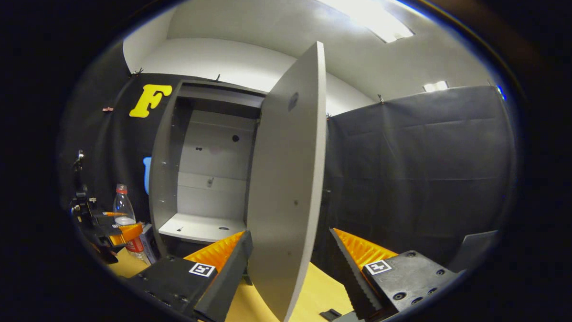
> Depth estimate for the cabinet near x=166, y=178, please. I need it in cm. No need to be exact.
Around 45 centimetres
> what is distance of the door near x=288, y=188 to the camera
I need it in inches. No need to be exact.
Around 10 inches
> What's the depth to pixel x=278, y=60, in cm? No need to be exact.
Around 145 centimetres
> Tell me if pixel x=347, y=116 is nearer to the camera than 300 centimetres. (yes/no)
Yes
